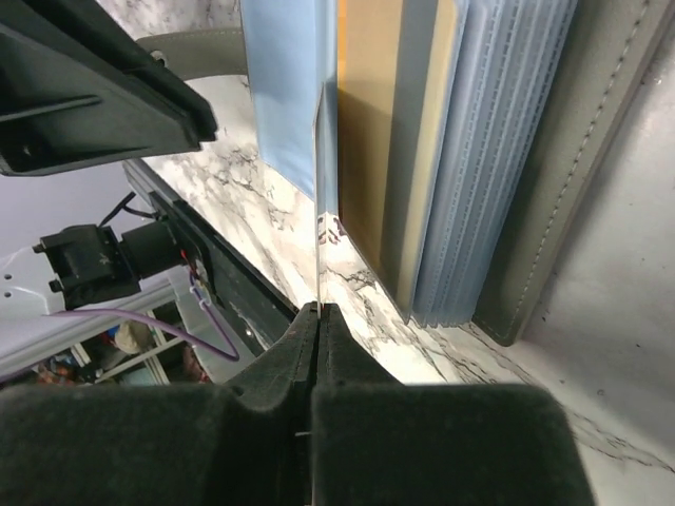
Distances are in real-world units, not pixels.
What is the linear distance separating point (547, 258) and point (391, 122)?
0.178 ft

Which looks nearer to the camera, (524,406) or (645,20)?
(524,406)

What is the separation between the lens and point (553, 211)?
0.330 ft

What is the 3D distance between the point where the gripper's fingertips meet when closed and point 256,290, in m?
0.230

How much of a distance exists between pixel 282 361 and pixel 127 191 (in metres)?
0.774

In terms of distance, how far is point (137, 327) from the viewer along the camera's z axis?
98.06 inches

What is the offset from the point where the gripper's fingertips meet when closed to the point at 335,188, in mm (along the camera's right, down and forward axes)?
(4, -45, 9)

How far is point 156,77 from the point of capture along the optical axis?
15.9 centimetres

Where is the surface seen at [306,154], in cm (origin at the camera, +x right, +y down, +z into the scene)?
(-1.4, -4.2, 17.0)

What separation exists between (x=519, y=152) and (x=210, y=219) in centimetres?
34.0

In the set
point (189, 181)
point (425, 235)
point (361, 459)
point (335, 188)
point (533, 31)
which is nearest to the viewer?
point (361, 459)

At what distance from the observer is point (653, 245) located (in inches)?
3.50

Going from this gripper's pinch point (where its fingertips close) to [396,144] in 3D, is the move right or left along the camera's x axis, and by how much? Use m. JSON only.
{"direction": "right", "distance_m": 0.020}

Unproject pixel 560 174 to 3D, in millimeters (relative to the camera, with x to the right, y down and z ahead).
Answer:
(51, -19, 96)

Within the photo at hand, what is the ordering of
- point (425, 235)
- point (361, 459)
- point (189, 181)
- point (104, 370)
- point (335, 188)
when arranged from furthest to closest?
point (104, 370), point (189, 181), point (335, 188), point (425, 235), point (361, 459)

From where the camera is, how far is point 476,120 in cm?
8.4

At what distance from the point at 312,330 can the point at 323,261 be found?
11.6 cm

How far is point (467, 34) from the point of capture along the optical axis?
0.075 meters

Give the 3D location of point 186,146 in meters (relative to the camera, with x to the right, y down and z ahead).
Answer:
(-0.058, -0.041, 0.155)

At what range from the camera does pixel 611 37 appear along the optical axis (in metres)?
0.078

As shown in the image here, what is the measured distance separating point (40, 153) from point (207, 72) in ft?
0.261

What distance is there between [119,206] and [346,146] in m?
0.478

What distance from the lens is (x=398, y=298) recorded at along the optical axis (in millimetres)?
129

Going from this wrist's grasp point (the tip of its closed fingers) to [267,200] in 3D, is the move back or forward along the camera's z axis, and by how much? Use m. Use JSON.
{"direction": "forward", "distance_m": 0.107}

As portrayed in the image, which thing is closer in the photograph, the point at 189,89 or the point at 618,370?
the point at 618,370

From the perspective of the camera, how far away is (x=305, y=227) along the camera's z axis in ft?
0.746
